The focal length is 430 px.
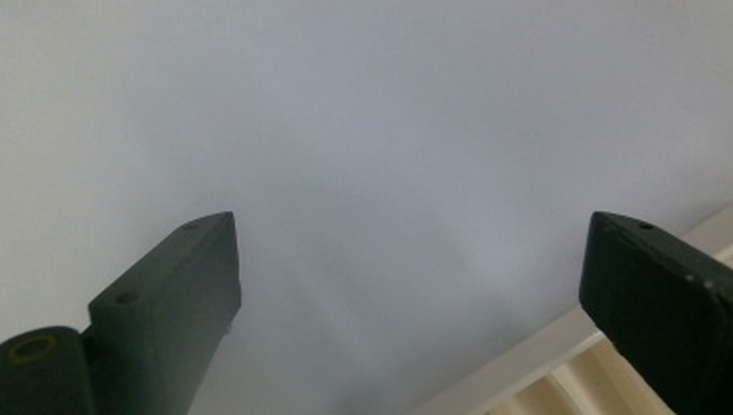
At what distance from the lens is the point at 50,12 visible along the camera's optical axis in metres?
0.216

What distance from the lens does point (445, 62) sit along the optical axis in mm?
200

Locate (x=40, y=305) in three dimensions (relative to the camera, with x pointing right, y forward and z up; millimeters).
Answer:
(-166, 220, -50)

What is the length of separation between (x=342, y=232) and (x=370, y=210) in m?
0.017

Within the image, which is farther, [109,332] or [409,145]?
[409,145]

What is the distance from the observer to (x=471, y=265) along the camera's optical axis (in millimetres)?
199

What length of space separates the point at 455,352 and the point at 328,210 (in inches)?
3.51

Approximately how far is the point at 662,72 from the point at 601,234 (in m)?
0.152

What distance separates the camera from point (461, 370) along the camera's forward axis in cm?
20.0

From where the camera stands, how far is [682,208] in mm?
192

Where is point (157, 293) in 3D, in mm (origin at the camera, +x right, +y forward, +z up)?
(-32, 67, -13)

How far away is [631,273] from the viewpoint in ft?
0.255

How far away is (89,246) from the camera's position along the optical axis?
0.216 metres

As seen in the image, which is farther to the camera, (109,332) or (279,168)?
(279,168)

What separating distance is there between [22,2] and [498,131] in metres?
0.245

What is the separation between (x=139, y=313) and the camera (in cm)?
6.3

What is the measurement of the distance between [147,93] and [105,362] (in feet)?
0.592

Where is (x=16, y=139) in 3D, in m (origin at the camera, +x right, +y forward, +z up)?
(-0.178, 0.219, 0.035)

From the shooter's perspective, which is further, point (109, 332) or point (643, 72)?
point (643, 72)

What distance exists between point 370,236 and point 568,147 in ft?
0.328

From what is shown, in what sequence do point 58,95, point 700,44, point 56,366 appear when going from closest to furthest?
point 56,366, point 700,44, point 58,95

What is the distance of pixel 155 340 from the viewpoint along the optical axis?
65 mm

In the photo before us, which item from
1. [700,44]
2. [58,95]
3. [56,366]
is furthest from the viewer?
[58,95]
